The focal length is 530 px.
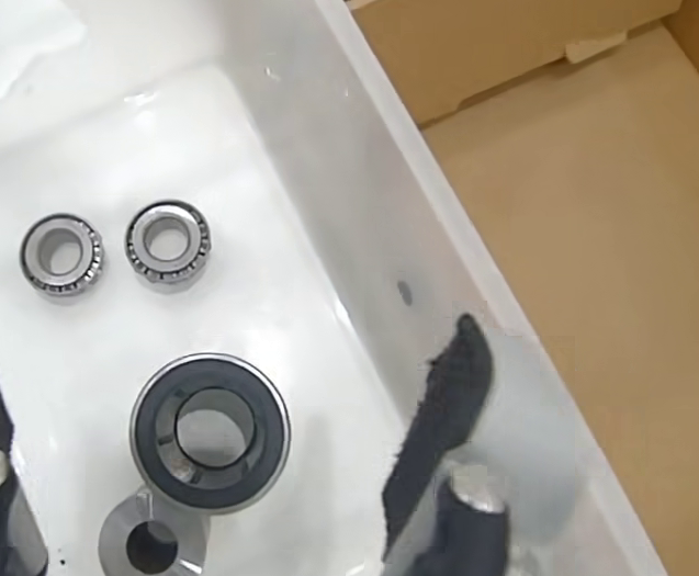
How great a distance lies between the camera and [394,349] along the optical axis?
0.757 feet

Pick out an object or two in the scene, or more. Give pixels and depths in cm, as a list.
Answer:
- grey metal collar [154,546]: 16.1 cm
- large black bearing [213,432]: 16.1 cm

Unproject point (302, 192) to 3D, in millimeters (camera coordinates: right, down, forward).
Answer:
(-23, -44, 247)

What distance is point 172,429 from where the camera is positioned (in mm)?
156

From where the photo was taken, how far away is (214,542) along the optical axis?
21.0 cm

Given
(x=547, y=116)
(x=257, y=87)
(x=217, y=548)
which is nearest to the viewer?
(x=217, y=548)

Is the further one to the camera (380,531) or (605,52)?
(605,52)

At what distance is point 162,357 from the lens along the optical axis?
0.732 ft

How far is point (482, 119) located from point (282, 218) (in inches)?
4.24

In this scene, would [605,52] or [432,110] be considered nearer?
[432,110]

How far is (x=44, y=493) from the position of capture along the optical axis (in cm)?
19.8

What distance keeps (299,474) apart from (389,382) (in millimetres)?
56

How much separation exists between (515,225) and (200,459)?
0.181 metres

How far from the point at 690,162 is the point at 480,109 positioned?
103 millimetres

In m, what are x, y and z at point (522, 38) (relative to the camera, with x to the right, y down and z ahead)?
(0.073, -0.108, 0.257)

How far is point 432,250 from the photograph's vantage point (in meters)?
0.170

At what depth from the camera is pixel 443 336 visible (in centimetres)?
18.6

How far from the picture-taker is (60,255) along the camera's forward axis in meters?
0.220
